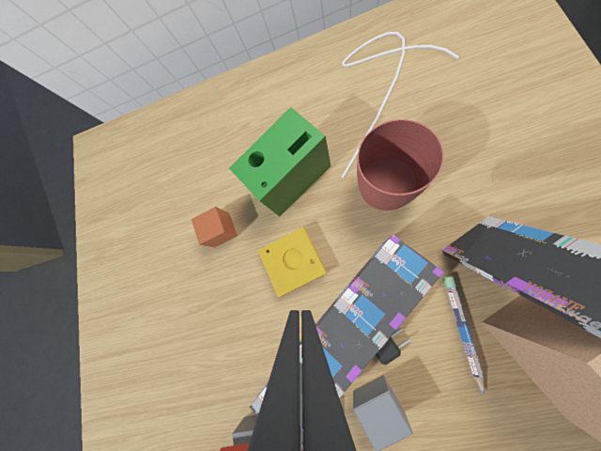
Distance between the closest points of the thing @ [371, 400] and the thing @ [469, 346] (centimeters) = 8.0
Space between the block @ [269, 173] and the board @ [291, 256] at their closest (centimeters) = 3.2
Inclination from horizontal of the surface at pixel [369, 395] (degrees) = 89
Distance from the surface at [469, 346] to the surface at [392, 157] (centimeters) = 22.9
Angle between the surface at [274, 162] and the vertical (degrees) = 90
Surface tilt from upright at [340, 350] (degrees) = 90
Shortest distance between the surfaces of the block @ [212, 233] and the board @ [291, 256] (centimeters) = 4.3
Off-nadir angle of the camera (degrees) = 16
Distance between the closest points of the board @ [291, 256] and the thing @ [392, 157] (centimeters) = 8.3
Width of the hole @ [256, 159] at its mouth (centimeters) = 1.9
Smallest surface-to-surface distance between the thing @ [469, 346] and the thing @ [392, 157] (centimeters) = 9.2
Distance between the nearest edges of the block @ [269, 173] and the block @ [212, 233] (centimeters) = 5.0
